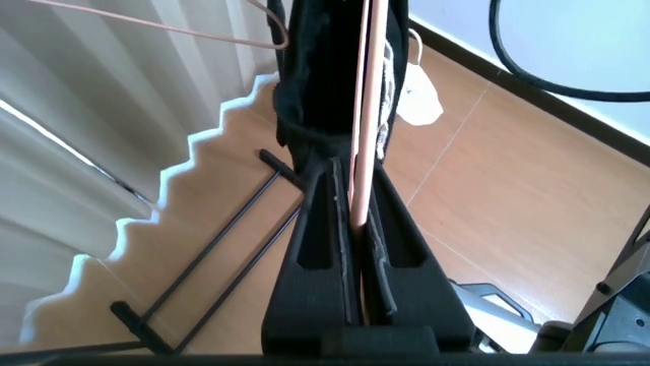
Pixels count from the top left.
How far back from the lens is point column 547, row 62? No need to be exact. 5 ft
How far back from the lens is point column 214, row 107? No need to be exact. 4 ft
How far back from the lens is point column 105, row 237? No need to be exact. 4 ft
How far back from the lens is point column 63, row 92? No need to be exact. 3 ft
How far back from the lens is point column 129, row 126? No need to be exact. 3 ft
